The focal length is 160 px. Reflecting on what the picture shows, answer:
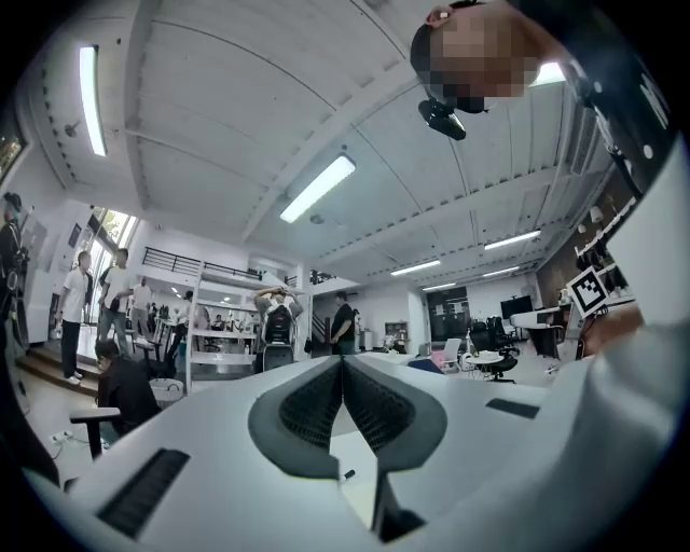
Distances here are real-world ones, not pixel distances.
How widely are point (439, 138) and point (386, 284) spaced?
485.7 centimetres

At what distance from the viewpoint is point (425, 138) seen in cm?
124.4

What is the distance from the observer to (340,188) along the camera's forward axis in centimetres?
198.8

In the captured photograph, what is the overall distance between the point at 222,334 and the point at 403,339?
16.734ft

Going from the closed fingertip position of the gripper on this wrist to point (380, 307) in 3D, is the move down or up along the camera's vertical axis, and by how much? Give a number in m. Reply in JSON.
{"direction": "down", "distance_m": 1.058}

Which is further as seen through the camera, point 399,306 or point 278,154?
point 399,306

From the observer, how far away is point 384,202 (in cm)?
222.4

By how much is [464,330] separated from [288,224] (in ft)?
21.616

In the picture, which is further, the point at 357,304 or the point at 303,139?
the point at 357,304

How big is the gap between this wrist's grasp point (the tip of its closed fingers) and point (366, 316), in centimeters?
605.7

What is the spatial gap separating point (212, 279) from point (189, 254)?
19.622ft

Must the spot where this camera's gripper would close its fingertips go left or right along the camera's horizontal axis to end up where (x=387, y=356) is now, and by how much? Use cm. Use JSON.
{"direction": "right", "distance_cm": 65.5}

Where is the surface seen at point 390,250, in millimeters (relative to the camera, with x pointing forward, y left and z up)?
(3742, -1186, 621)

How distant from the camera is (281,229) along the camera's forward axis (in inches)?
112.91

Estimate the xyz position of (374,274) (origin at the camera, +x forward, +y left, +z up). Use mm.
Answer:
(5202, -1096, 79)

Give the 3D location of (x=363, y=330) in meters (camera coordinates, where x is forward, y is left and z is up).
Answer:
(5.828, -0.855, -1.986)

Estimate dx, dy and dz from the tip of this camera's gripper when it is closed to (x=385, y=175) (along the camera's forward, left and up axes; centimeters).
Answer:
(164.7, -53.4, 128.9)

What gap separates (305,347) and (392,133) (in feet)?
10.656

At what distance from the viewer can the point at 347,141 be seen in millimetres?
1358

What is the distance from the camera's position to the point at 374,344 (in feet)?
18.301

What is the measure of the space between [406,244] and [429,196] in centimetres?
145.3

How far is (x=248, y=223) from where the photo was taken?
2.500m

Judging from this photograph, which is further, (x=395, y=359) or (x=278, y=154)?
(x=395, y=359)

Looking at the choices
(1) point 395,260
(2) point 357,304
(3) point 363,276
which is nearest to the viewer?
(1) point 395,260

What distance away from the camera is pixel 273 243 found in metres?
3.319

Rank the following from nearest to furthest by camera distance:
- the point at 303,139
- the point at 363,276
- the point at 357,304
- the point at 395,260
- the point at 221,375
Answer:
the point at 303,139 → the point at 221,375 → the point at 395,260 → the point at 363,276 → the point at 357,304

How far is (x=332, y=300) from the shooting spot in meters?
6.052
